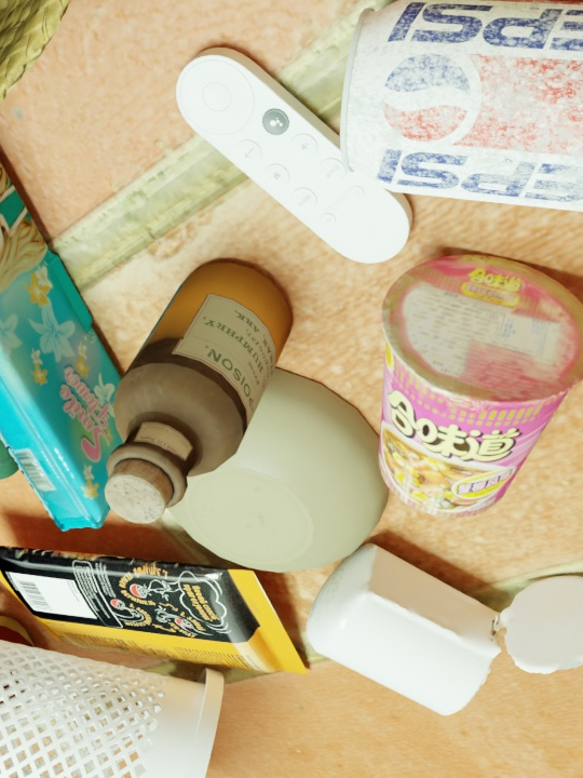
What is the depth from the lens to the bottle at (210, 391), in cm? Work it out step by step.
Edges: (253, 266), (126, 520)
Actual span across the view ~ 14.4 cm
Apparent span = sqrt((253 - 126)**2 + (520 - 266)**2) = 284 px
Focal length ~ 990 px
Distance = focal length * actual span / apparent span = 990 * 14.4 / 284 = 50.2 cm
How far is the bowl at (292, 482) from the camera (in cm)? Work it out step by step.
Edges: (350, 403), (226, 560)
Actual span across the view ~ 12.2 cm
Apparent span = sqrt((350 - 226)**2 + (560 - 403)**2) = 200 px
Distance = focal length * actual span / apparent span = 990 * 12.2 / 200 = 60.4 cm
